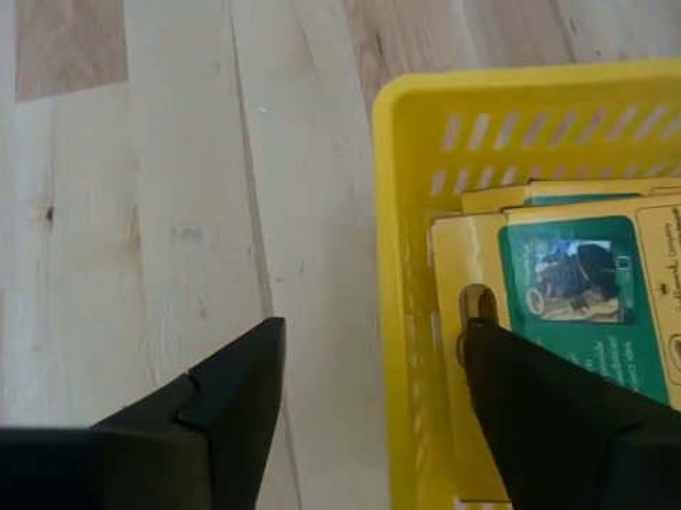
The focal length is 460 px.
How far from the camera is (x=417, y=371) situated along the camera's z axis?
105mm

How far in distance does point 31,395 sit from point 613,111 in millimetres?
193

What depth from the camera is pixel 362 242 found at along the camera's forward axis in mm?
158

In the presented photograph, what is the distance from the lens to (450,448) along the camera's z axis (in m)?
0.112

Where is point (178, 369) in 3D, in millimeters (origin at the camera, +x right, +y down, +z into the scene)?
(-54, 38, 151)

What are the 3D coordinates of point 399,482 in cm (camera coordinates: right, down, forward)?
(1.1, 4.4, 8.9)

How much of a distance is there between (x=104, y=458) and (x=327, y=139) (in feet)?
0.469

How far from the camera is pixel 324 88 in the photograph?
0.562 feet

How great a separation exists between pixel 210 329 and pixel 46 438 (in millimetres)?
121

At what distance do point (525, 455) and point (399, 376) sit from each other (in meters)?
0.026

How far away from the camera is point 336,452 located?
143 mm

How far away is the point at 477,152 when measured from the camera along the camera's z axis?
4.78 inches

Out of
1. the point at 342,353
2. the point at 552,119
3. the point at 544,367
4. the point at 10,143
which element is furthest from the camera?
the point at 10,143

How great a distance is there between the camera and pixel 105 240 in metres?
0.163

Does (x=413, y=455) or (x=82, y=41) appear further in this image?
(x=82, y=41)

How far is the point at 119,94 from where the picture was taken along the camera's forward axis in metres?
0.176

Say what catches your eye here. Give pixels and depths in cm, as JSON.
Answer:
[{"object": "yellow basket", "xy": [405, 255], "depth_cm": 10.4}, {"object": "crayon boxes", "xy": [615, 296], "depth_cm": 11.5}]

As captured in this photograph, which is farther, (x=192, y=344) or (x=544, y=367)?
(x=192, y=344)
